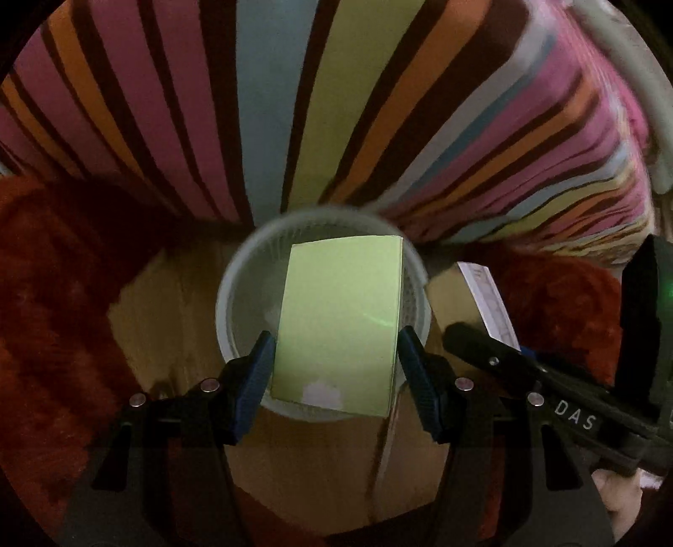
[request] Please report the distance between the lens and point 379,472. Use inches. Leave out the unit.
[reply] 22.0
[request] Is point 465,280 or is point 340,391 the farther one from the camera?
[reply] point 465,280
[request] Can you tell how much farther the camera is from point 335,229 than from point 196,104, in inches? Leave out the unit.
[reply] 8.3
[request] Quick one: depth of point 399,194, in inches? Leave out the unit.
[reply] 8.6
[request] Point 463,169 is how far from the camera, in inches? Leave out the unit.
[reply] 6.7
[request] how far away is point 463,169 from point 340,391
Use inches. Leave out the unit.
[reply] 6.9
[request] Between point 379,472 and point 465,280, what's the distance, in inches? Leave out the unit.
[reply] 27.4
